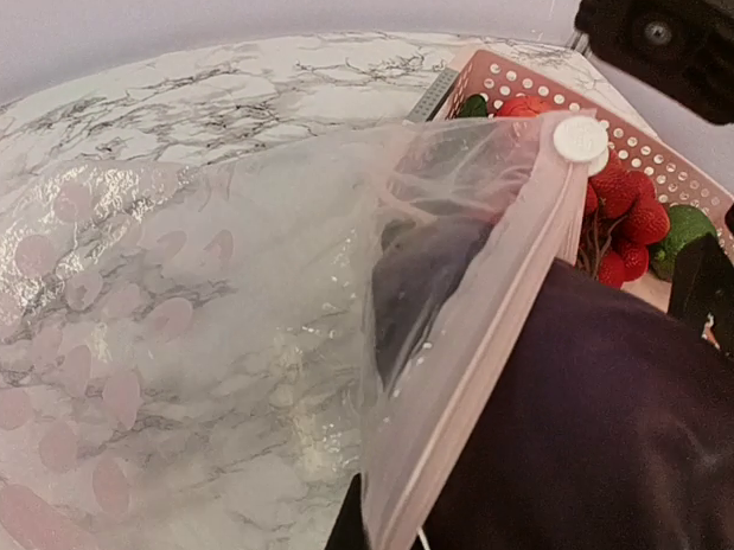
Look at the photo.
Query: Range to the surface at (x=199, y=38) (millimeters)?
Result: 389 millimeters
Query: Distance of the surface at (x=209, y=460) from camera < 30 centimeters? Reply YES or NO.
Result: YES
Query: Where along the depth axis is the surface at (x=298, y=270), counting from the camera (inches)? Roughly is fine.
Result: 10 inches
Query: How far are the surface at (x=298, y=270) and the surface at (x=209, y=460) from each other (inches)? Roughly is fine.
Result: 5 inches
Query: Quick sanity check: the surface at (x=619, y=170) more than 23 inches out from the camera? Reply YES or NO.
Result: NO
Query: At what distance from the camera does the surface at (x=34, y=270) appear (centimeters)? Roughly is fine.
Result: 22 centimeters
